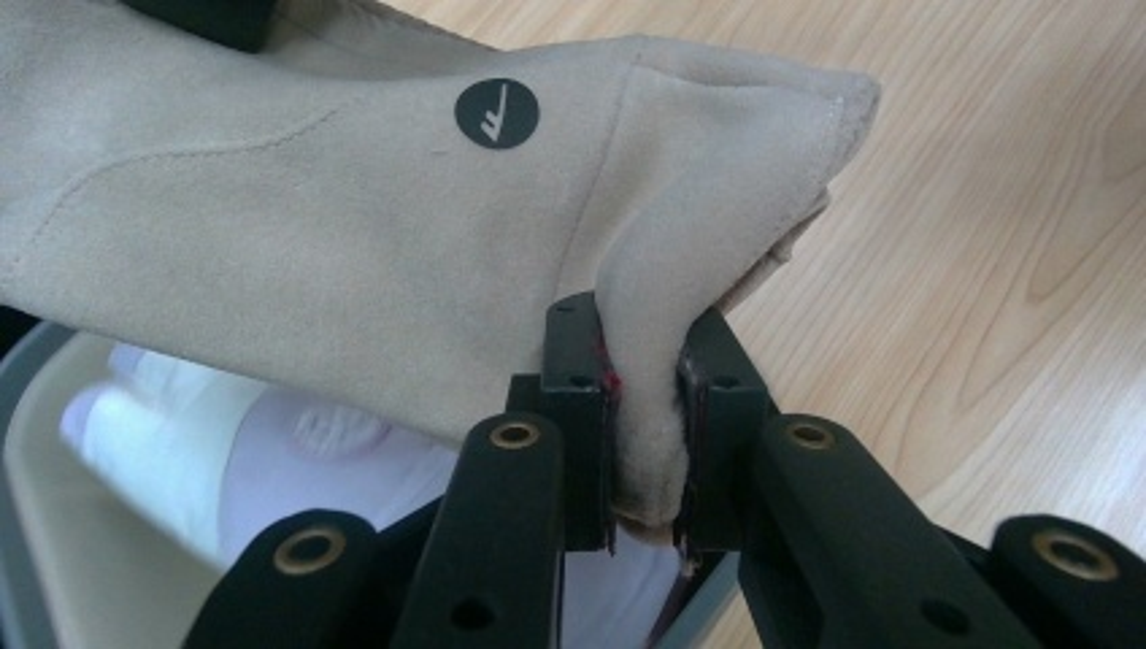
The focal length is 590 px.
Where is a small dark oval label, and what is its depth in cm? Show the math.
Pixel: (495, 109)
Endpoints: (455, 113), (539, 113)
Apparent size = 539 − 455 = 84 px
True size ≈ 1.6 cm
Distance = focal length × true size ÷ apparent size = 590 × 1.6 ÷ 84 = 11.2 cm
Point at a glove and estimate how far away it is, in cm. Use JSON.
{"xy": [317, 212], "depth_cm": 10.3}
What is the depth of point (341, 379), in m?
0.100
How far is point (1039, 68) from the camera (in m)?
0.247
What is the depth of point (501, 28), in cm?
38.7
